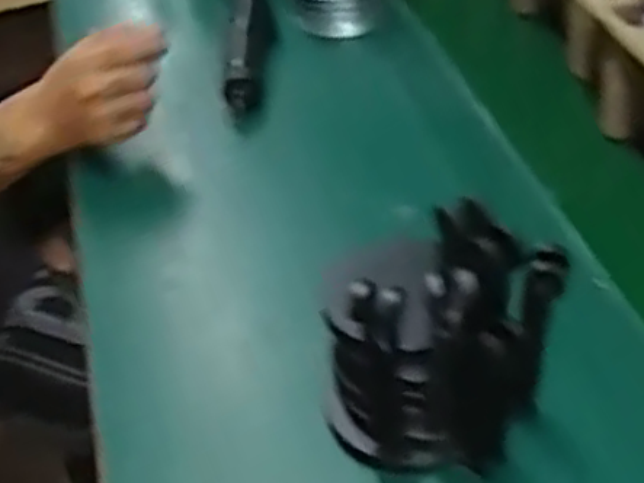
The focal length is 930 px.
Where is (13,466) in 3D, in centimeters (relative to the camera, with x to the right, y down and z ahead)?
(-40.7, 29.7, 123.4)

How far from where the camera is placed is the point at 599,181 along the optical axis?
2.471ft

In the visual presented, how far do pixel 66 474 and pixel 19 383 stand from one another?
41.7 cm

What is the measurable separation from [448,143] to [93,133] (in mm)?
288

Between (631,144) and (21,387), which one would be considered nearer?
(631,144)

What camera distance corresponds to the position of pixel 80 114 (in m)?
0.737

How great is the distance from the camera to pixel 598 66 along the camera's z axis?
2.434 ft

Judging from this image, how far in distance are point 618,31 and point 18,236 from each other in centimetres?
69.2

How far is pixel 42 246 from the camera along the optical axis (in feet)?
3.544

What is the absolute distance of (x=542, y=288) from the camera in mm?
484

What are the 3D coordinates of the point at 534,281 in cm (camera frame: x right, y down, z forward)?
(10.9, 2.1, 47.9)

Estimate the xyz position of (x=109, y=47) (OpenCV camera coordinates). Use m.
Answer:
(-0.163, -0.149, 0.721)

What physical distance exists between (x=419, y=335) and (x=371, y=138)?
12.70 inches

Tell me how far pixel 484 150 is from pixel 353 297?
345 mm

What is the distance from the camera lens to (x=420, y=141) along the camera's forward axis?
30.81 inches

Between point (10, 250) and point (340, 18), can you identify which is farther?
point (10, 250)

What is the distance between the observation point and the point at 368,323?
1.491ft

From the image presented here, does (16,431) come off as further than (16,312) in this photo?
Yes

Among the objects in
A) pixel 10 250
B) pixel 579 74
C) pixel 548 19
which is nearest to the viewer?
pixel 579 74

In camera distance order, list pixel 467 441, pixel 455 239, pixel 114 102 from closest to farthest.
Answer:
1. pixel 455 239
2. pixel 467 441
3. pixel 114 102

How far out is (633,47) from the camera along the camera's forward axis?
0.680 metres

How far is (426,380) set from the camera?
0.513 m

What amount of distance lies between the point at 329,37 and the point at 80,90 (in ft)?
0.867
